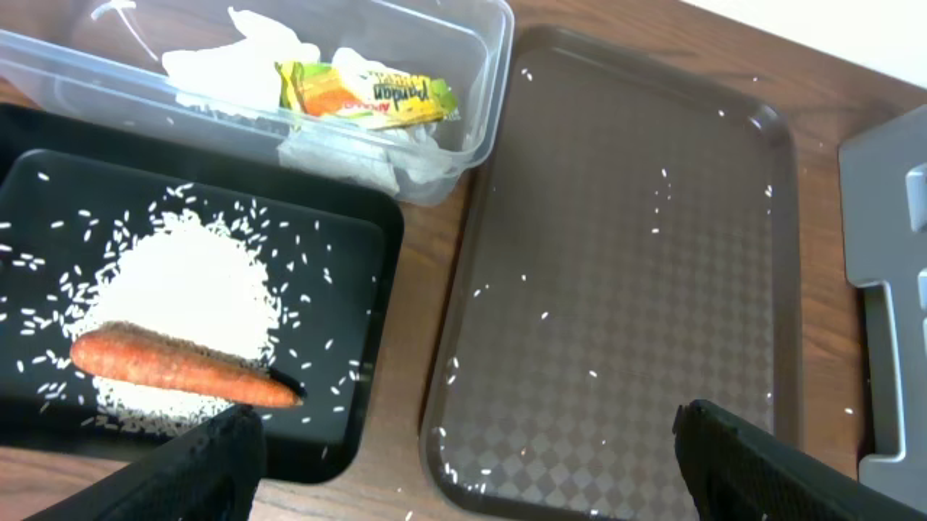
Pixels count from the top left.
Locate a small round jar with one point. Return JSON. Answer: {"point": null}
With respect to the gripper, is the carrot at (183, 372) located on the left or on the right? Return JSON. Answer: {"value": "left"}
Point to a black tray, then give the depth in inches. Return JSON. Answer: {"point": [42, 188], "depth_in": 12.1}
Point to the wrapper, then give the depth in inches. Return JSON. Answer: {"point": [368, 96], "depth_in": 13.0}
